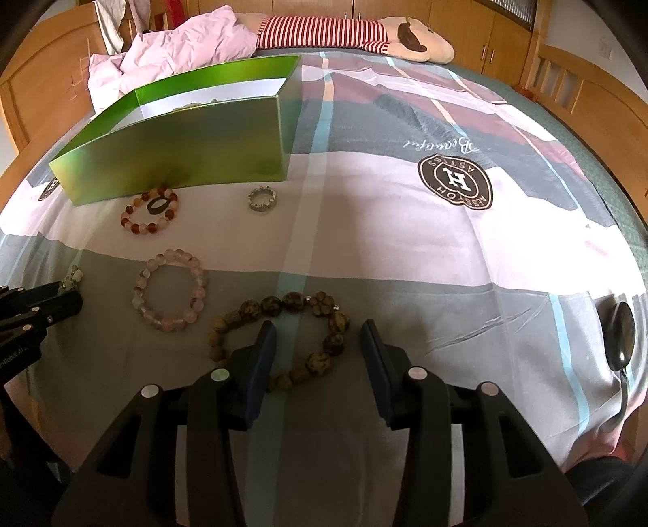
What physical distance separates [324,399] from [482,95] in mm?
749

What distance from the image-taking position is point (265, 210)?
169 mm

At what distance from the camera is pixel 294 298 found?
5.12 inches

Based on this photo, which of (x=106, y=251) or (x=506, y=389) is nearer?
(x=506, y=389)

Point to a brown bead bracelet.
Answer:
[293,302]

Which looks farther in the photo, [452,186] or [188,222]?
[452,186]

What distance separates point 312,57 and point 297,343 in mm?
737

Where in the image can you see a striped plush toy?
(324, 32)

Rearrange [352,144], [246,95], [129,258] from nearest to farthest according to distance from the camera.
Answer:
[129,258] < [352,144] < [246,95]

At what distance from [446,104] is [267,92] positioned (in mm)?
310

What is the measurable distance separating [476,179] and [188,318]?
0.27 metres

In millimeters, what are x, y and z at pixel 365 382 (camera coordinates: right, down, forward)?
(21, 56, 109)

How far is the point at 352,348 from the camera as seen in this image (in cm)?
11.8

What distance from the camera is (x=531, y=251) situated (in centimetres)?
15.5

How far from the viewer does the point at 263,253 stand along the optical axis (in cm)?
14.9

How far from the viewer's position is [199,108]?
0.13 meters

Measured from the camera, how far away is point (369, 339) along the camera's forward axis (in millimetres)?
102

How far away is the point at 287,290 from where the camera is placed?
0.446 feet

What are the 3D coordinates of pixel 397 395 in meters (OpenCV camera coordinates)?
(0.025, 0.043, 0.070)
